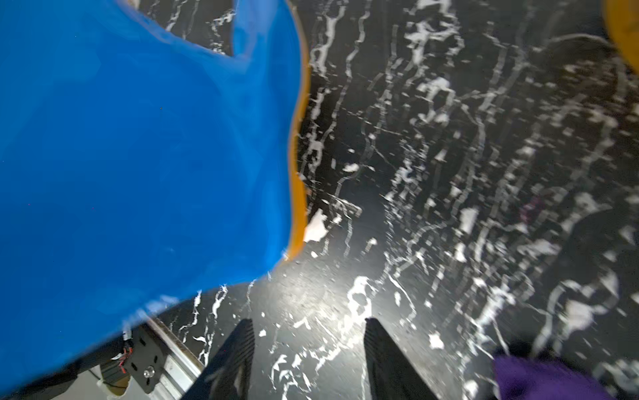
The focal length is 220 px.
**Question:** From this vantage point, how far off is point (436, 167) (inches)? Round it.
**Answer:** 8 in

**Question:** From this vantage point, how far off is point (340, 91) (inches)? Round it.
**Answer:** 10 in

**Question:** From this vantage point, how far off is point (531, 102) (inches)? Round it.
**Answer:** 7 in

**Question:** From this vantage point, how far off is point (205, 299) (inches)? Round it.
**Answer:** 12 in

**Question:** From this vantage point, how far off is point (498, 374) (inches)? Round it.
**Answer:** 7 in

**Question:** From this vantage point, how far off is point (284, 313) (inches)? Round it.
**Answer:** 10 in

